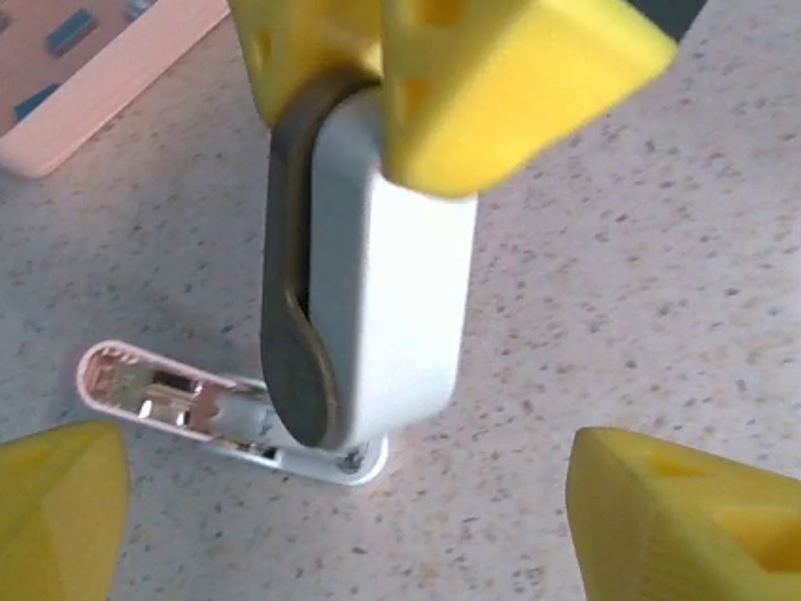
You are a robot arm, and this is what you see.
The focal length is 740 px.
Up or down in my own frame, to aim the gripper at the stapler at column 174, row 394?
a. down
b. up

a. down

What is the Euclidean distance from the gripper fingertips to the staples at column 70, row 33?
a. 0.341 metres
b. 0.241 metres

a. 0.341 metres

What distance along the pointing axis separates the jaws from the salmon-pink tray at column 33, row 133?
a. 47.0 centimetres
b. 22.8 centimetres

b. 22.8 centimetres

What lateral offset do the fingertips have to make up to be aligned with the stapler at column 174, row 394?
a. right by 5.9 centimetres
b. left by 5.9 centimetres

b. left by 5.9 centimetres

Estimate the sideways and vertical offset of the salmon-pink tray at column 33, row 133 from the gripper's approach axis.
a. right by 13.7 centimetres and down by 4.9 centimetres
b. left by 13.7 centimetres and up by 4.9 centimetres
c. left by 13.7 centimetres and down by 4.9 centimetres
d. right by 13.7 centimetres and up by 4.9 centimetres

c. left by 13.7 centimetres and down by 4.9 centimetres

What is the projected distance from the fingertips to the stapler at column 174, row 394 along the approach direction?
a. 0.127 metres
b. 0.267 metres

a. 0.127 metres

